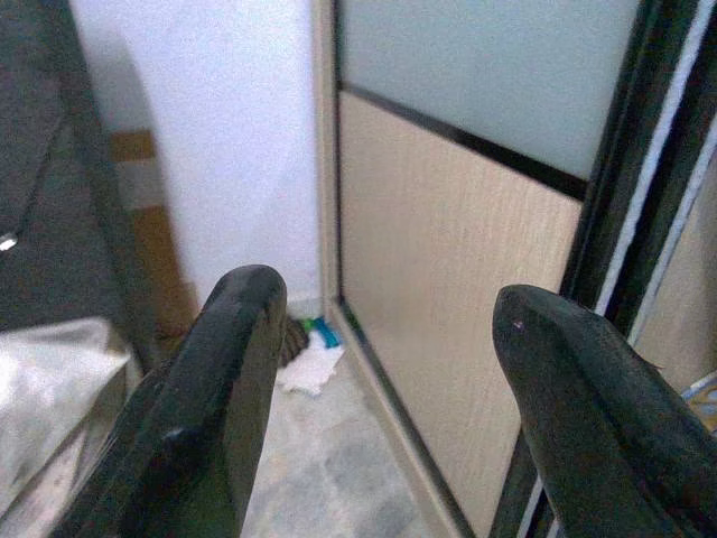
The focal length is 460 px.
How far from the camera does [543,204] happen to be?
46.3cm

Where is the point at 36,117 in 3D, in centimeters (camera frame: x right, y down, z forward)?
(-44.6, -20.7, 62.3)

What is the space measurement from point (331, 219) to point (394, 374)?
1.401ft

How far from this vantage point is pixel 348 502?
34.38 inches

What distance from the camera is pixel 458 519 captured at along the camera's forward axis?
750 mm

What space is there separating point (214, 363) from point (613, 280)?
422 millimetres

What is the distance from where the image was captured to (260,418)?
3.08 inches

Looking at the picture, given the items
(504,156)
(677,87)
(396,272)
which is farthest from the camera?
(396,272)

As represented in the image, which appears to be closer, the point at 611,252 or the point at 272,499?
the point at 611,252

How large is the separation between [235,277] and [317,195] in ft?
3.62

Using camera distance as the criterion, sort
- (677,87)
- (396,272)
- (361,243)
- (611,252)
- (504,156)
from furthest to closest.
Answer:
(361,243)
(396,272)
(504,156)
(611,252)
(677,87)

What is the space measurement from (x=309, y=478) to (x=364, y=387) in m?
0.24

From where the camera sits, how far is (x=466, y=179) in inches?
23.15

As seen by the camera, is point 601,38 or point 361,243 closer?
point 601,38

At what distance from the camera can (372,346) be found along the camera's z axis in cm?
105.6

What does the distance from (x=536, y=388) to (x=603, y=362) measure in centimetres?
1.8

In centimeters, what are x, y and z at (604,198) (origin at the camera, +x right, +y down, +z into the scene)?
(20.9, -6.0, 39.3)

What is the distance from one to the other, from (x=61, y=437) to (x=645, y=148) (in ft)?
2.29

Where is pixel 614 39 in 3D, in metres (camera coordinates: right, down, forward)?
(0.203, -0.184, 0.364)

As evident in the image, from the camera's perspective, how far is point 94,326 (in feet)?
2.48

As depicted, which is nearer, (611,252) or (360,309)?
(611,252)

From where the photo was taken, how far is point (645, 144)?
0.35 metres

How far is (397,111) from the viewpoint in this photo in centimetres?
76.1
